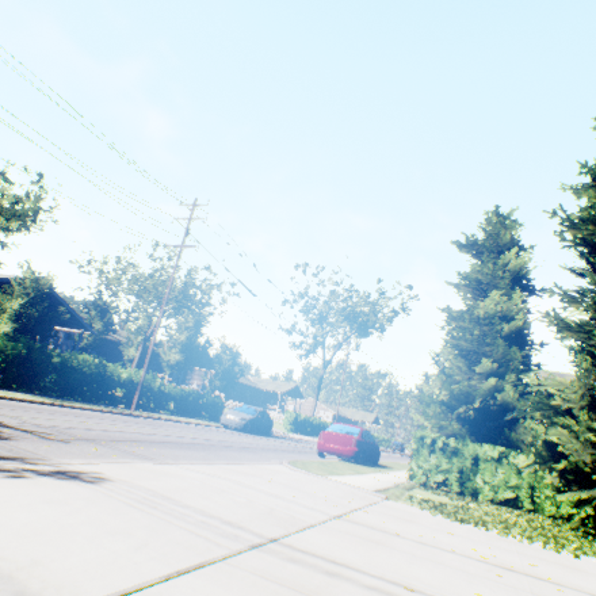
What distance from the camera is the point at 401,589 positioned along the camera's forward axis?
13.0 feet

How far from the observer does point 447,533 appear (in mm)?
7335

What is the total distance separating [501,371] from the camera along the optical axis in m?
17.3

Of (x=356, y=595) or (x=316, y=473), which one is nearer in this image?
(x=356, y=595)

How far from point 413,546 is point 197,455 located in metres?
5.82

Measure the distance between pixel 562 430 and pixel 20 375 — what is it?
65.6 ft

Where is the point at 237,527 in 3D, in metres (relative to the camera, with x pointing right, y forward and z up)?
(-0.66, 4.75, -2.52)

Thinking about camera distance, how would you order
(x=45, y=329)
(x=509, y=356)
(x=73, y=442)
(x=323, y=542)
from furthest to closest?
(x=45, y=329) > (x=509, y=356) > (x=73, y=442) > (x=323, y=542)

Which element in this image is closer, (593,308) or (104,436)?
(104,436)

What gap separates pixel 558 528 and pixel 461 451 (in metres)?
4.18

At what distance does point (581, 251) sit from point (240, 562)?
1290cm

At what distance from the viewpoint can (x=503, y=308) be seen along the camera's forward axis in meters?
17.6

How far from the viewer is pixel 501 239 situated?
19.3 meters

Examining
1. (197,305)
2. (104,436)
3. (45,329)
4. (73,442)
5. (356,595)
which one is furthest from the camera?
(197,305)

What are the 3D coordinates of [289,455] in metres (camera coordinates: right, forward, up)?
(-0.35, 16.34, -5.96)

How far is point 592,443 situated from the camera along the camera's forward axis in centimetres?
1108

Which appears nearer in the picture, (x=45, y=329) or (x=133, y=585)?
(x=133, y=585)

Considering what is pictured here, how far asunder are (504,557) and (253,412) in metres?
22.0

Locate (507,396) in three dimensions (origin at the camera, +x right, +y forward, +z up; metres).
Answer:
(7.86, 16.53, -3.73)

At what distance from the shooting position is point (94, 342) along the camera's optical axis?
41.9m

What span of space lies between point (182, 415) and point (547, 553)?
79.5 ft

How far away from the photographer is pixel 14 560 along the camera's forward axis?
2.76 metres

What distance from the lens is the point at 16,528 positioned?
323cm
